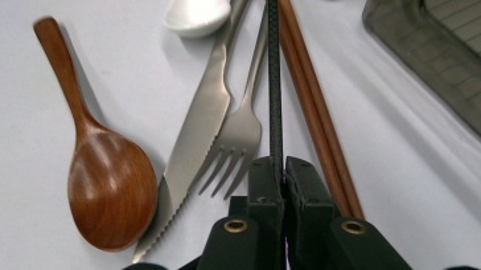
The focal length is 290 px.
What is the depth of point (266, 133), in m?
0.151
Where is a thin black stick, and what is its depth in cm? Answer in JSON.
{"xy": [274, 80], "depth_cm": 10.9}
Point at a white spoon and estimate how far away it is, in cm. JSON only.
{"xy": [197, 15], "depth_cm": 17.8}
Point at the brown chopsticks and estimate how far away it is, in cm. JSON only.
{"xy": [313, 99], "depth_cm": 15.4}
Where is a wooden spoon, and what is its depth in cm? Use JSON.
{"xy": [105, 176], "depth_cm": 13.3}
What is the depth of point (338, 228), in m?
0.069
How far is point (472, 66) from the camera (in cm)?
12.7
